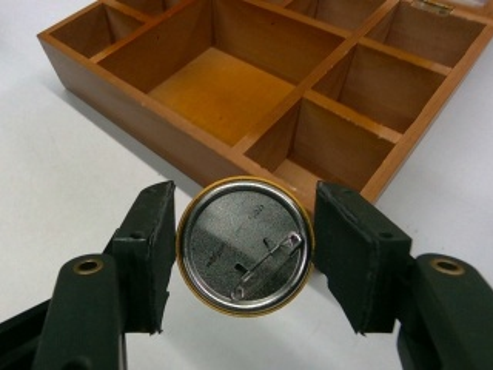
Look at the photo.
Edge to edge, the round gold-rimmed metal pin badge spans 3.6 centimetres.
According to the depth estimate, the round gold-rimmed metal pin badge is 9.1 centimetres from the camera.
